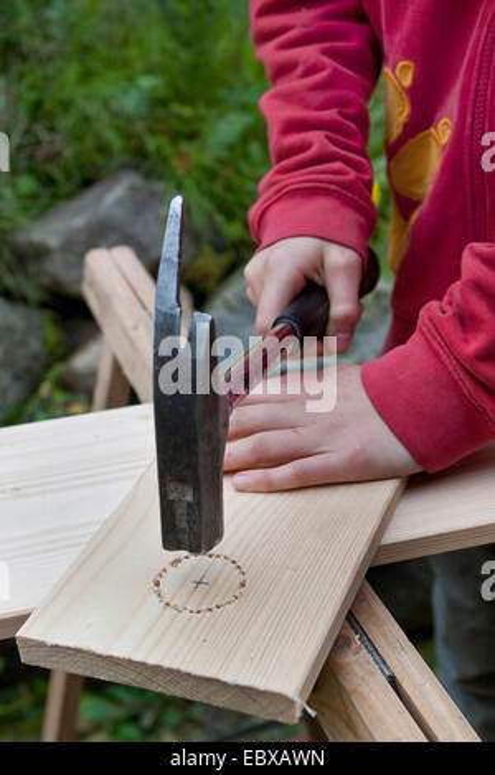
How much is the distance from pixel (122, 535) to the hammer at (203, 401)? Close to 11.5cm.
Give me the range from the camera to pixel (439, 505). Around 72.5cm.
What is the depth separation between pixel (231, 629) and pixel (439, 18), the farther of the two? 17.7cm.
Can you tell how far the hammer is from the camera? I'd estimate 61.3cm.
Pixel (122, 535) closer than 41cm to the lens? no
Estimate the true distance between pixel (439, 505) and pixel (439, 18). Around 30.2cm.
